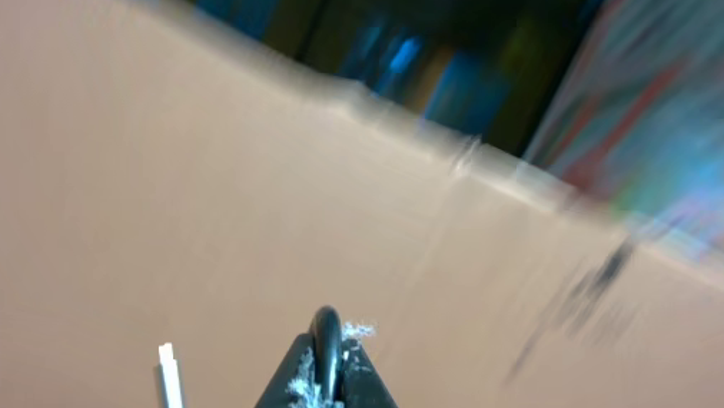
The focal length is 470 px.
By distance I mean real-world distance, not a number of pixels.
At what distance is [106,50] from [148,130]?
0.321 feet

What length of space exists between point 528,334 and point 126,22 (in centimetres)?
61.7

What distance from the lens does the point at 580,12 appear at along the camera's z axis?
253.2cm

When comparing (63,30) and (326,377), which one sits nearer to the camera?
(326,377)

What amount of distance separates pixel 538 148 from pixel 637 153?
67.8 centimetres

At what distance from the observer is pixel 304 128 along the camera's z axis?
0.536 m

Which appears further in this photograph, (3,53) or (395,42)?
(395,42)

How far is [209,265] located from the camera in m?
0.556

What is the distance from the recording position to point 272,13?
8.157ft

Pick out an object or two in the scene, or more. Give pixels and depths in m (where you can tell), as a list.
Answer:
- silver-tipped plug (170, 382): 0.580 m
- black cable (328, 329)

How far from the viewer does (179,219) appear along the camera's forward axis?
541 mm

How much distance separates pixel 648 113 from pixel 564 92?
0.671 m

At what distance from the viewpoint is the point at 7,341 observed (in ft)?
1.779

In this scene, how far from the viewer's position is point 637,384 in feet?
2.137

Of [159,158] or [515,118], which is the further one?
[515,118]

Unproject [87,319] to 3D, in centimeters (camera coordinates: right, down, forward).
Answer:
(-33.6, 14.2, 55.0)

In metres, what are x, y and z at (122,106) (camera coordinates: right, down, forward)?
(-0.273, -0.111, 0.509)

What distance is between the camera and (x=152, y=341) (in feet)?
1.857
